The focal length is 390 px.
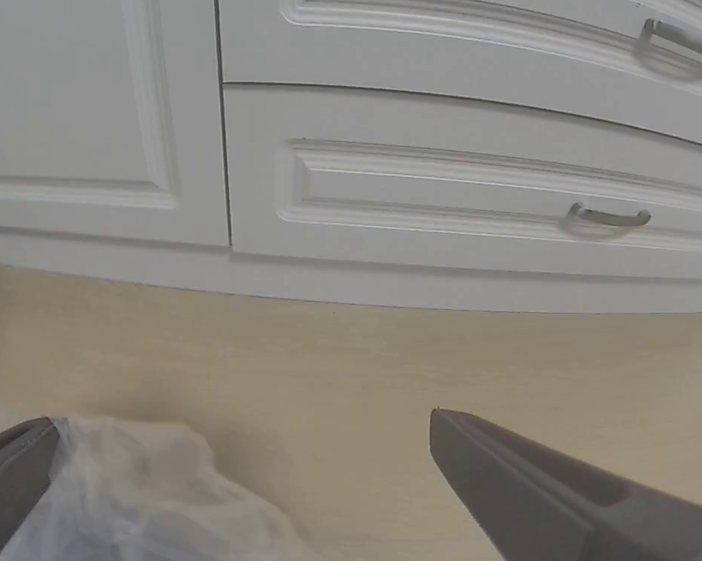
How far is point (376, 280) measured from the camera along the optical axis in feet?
1.48

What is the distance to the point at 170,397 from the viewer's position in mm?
353

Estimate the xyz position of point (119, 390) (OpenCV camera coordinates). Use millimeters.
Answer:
(-226, 119, 343)

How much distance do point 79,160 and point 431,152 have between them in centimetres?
33.9

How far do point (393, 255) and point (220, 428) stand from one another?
0.24 m

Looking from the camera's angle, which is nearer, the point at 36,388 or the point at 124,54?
the point at 124,54

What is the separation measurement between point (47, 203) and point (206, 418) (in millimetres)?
294

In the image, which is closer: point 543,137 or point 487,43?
point 487,43

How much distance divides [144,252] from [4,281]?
0.23 m

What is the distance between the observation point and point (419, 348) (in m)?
0.45

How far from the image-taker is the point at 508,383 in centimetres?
43.3

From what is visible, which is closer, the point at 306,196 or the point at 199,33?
the point at 199,33

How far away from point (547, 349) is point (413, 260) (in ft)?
0.70

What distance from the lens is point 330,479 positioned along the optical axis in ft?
1.09

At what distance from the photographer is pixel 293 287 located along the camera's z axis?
1.493 ft

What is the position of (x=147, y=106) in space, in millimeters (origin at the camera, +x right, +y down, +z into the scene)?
(-169, -149, 278)

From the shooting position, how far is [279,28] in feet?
0.81

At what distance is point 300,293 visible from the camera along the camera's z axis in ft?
1.52

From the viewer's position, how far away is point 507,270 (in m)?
0.45

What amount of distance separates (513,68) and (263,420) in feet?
1.22

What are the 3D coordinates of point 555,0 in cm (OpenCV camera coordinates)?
(16.7, -19.8, 24.3)
